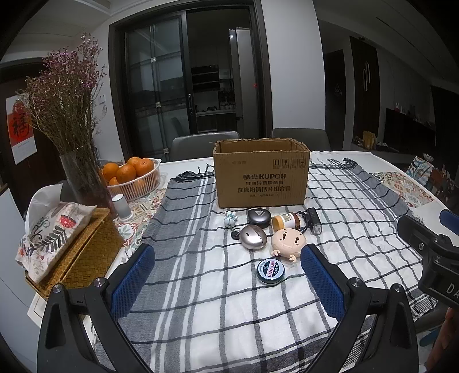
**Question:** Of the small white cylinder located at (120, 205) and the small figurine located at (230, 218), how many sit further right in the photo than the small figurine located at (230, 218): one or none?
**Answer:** none

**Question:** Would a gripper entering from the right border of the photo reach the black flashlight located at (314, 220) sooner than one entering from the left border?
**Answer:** yes

